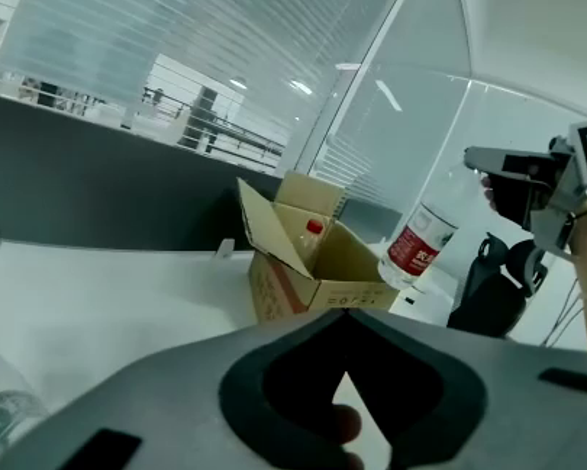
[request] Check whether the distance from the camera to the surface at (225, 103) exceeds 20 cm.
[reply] yes
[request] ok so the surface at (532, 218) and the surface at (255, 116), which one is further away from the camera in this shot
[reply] surface at (255, 116)
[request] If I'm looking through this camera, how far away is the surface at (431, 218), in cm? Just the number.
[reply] 23.8
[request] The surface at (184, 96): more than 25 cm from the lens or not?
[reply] yes
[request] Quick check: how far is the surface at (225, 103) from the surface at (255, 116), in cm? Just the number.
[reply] 8.9
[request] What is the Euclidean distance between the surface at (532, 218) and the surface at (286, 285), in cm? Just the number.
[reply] 34.8
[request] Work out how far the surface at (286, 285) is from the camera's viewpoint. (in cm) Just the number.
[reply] 35.1
